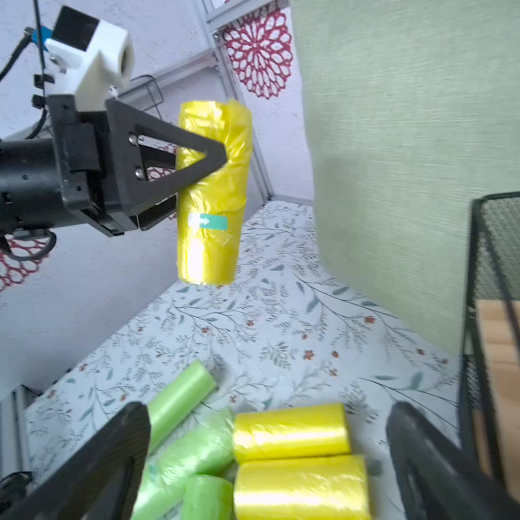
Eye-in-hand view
Input: If the green roll near (182,394) and the yellow roll near (295,432) traded places in a tray, with the green roll near (182,394) moving to where the yellow roll near (295,432) is, which way in the image would the green roll near (182,394) move, right or left?
Output: Right
Input: If you tore the picture into two strips with a vertical tear separating the green roll near (182,394) from the yellow roll near (295,432), which strip would the yellow roll near (295,432) be on, the left or right strip?
Output: Right
